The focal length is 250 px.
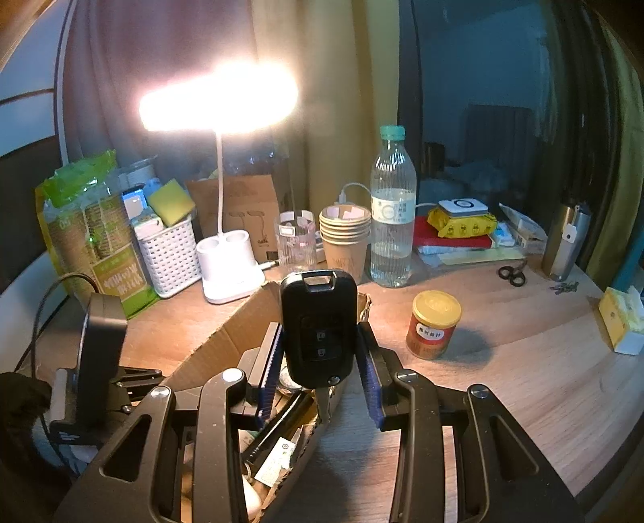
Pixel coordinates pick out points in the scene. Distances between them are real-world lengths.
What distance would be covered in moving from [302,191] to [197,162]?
0.238 metres

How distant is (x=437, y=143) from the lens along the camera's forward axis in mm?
513

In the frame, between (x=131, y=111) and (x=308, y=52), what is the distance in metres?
0.415

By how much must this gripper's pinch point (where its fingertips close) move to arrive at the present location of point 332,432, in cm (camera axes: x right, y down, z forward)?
(1.2, 12.1, 6.3)

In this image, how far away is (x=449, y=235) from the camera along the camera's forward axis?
415 millimetres

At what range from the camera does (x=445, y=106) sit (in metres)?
0.460

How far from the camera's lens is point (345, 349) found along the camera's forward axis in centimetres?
10.9

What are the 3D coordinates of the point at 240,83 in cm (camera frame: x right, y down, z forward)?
(-7.2, -16.6, 17.8)

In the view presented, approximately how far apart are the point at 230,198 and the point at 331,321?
343 millimetres

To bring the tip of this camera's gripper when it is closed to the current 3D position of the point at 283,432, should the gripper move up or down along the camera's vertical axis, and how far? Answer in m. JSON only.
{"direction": "down", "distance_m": 0.108}

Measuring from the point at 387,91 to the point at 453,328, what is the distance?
0.403 meters

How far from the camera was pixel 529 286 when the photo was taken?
1.066ft

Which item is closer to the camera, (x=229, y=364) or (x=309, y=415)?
(x=309, y=415)

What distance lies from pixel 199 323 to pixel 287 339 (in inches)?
10.87

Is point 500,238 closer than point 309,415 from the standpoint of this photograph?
No

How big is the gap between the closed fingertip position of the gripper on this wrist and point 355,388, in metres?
0.145

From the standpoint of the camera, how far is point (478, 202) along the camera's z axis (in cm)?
41.5

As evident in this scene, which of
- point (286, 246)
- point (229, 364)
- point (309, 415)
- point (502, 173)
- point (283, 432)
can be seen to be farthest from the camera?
point (502, 173)

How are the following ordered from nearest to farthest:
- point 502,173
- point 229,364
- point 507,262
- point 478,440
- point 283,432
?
point 478,440 < point 283,432 < point 229,364 < point 507,262 < point 502,173

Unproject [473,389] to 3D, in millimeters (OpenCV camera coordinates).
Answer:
(54, 44, 66)

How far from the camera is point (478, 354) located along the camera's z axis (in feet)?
0.792

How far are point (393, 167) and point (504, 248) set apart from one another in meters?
0.337

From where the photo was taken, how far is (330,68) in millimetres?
349

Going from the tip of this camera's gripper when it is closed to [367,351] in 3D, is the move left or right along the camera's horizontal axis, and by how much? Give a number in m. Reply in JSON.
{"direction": "right", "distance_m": 0.019}

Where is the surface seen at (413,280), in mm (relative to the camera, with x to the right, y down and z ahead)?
(154, 28, 383)

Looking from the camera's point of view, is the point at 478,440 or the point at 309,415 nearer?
the point at 478,440

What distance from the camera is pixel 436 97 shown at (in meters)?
0.452
